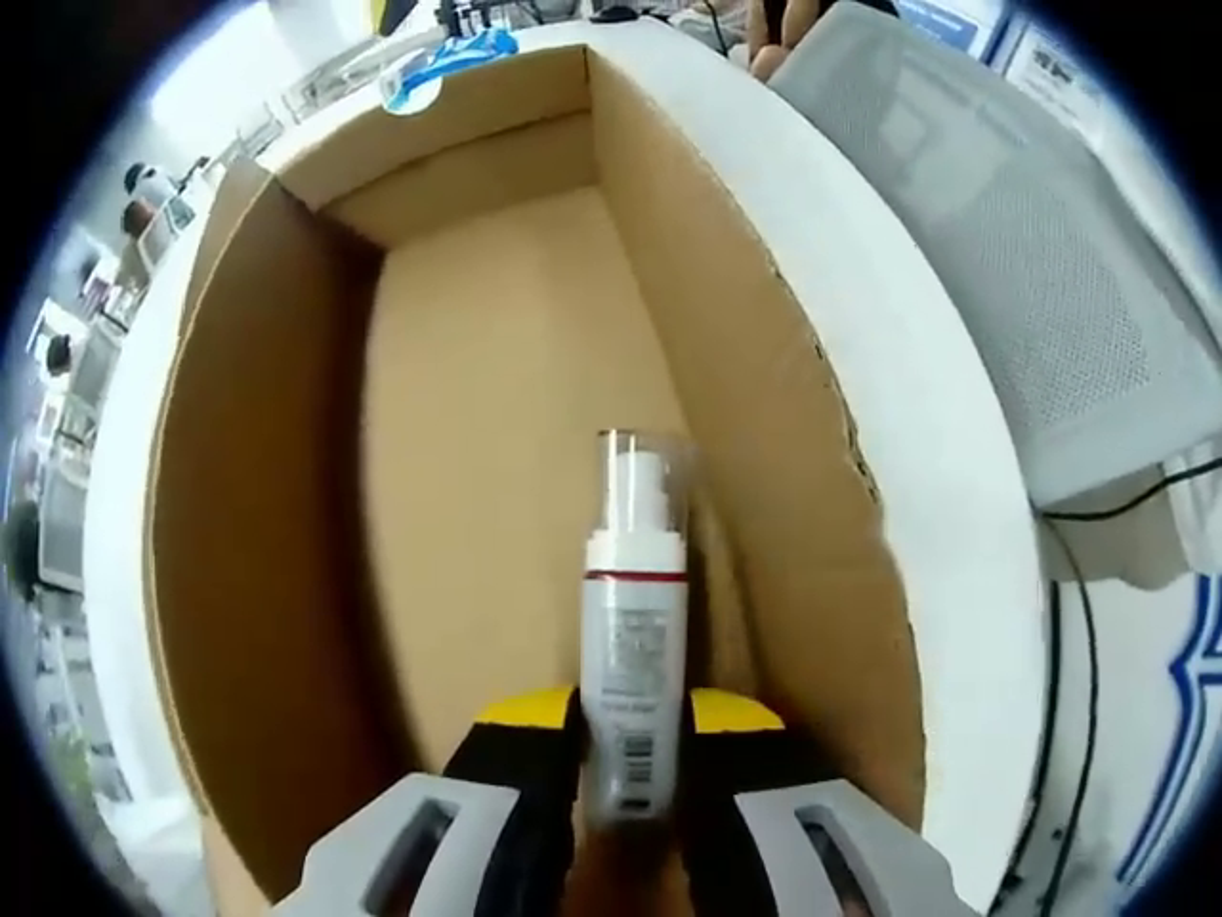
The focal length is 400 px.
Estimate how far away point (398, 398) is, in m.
0.144
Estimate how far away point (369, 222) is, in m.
0.135
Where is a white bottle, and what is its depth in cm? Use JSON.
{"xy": [634, 660], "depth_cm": 9.2}
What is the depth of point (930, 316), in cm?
15.3
